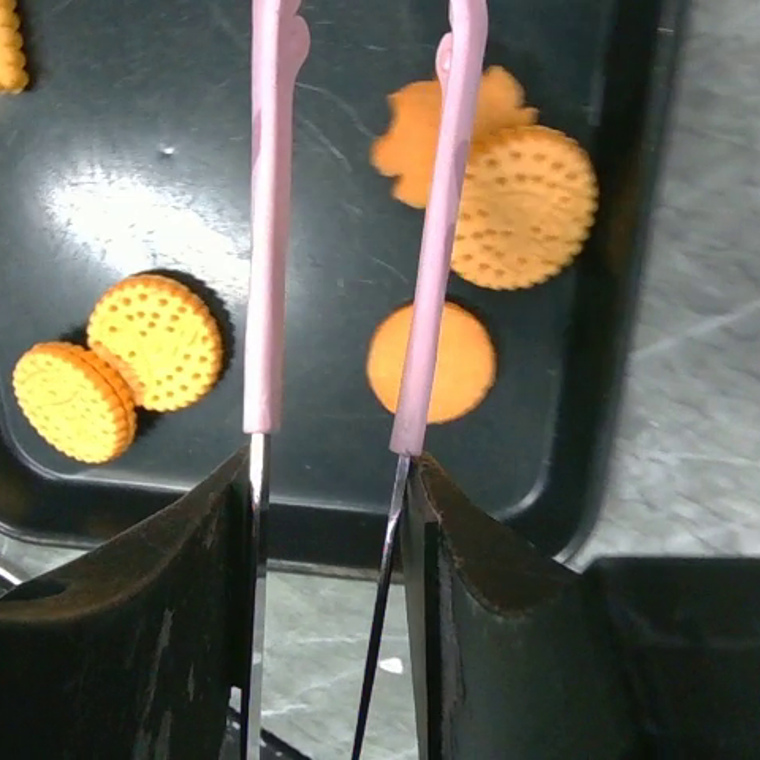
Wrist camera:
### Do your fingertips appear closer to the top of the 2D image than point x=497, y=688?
Yes.

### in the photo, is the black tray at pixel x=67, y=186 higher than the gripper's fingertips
Yes.

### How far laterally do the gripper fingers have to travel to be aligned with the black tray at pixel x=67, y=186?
About 3.7 inches left.

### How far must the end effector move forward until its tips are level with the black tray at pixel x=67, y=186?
4.6 inches forward.

